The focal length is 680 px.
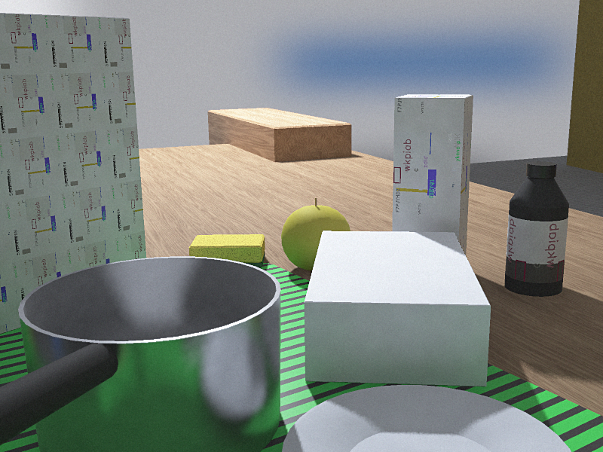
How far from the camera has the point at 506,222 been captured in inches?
41.00

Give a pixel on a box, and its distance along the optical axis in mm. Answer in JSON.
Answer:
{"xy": [432, 163], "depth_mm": 736}

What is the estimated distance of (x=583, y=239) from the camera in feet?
3.078

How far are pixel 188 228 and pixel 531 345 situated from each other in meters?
0.580

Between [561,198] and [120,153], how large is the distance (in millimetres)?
459

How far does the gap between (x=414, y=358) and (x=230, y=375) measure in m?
0.174

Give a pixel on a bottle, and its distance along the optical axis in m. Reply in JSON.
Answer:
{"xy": [537, 233], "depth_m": 0.706}

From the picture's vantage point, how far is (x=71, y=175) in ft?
2.198

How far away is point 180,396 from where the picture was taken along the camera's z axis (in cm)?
39.1

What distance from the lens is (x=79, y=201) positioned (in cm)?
68.0

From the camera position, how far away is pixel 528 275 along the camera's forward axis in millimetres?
719

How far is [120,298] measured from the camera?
0.533 meters

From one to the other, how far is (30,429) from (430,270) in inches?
13.29

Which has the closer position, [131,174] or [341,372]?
[341,372]

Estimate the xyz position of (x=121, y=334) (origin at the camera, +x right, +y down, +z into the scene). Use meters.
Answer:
(-0.142, 0.086, 0.538)

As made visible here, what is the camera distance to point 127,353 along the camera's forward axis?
378 mm

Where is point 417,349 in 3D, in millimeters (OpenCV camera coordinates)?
(88, 94, 520)

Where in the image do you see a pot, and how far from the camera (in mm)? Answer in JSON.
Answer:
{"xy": [150, 377], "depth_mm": 383}

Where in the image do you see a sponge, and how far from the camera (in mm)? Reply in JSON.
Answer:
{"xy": [231, 248], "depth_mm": 823}

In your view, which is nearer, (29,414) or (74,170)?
(29,414)

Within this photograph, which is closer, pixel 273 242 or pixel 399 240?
pixel 399 240
